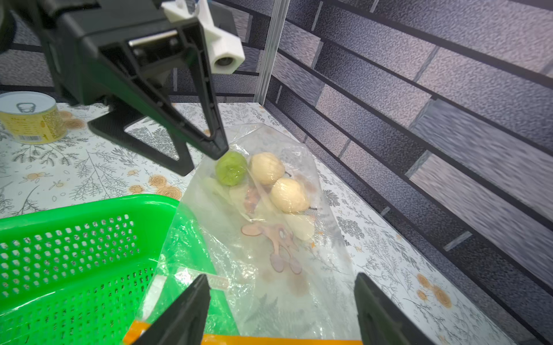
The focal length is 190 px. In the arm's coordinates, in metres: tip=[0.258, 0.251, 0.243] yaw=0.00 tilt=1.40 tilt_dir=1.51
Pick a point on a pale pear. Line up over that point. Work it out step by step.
Pale pear: pixel (267, 168)
Going straight down, the gripper lands: below the picture
Error right in the picture ≈ 0.020 m
Error up in the picture ≈ 0.310 m
Picture right, in the arm's axes = (cos(yaw), sin(yaw)) = (cos(0.00), sin(0.00)) = (1.000, 0.000)
Picture up, in the arm's axes = (-sin(yaw), cos(yaw)) = (0.000, 1.000)
Move = error right × picture right + error up × picture up = 0.020 × (1.000, 0.000) + 0.310 × (0.000, 1.000) = (0.020, 0.310) m
New position = tip + move = (0.258, 0.251) + (0.020, 0.310) = (0.278, 0.561) m
Length of the move = √(0.020² + 0.310²) = 0.311 m
Already lined up (within 0.02 m)? 0.311 ≥ 0.02, so no
